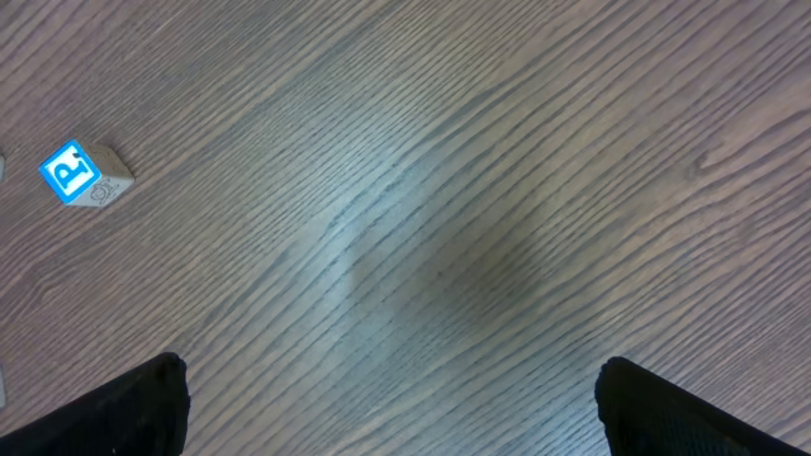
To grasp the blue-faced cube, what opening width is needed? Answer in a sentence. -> The blue-faced cube measures 4.2 centimetres across.
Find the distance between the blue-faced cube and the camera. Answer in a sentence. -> The distance between the lens and the blue-faced cube is 24.9 centimetres.
